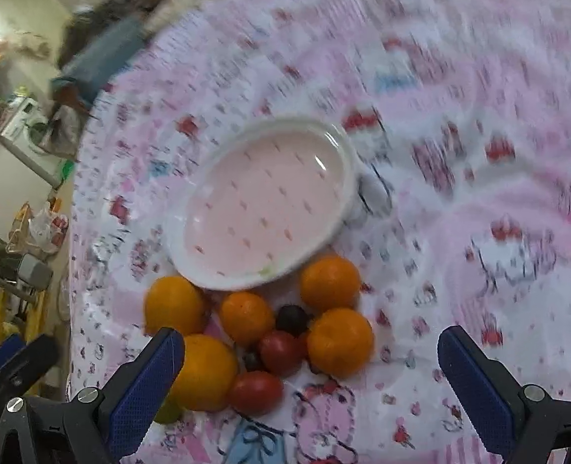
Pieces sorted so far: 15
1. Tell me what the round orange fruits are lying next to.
A pale, empty bowl
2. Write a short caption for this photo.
Fruit beside a bowl on floral fabric
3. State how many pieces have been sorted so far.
15 pieces
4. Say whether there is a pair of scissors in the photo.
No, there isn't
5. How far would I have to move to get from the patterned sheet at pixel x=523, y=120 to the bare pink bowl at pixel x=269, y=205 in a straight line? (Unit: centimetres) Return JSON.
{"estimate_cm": 26.2}
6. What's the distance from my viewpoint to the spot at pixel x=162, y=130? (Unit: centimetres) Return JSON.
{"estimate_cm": 46.1}
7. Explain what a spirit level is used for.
A spirit level is used to check whether a surface is perfectly horizontal or vertical.
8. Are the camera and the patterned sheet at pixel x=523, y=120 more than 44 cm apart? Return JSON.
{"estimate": false}
